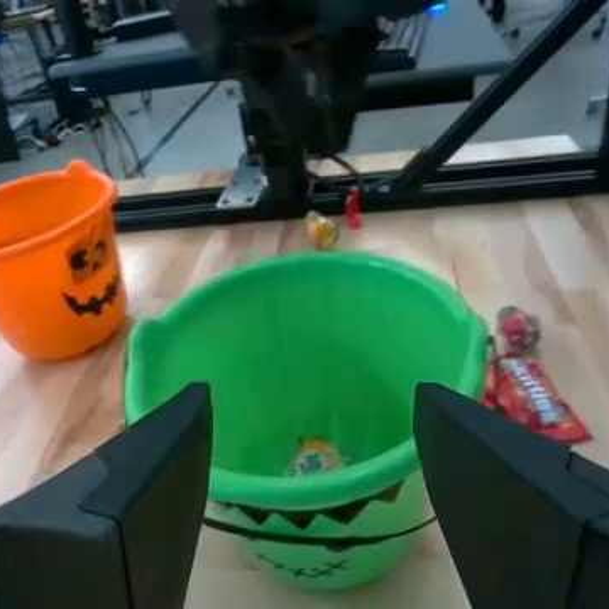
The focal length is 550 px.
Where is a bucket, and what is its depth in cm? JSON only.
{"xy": [312, 335], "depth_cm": 34.3}
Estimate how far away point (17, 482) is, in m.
0.40
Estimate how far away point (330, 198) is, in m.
0.64
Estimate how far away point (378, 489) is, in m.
0.20
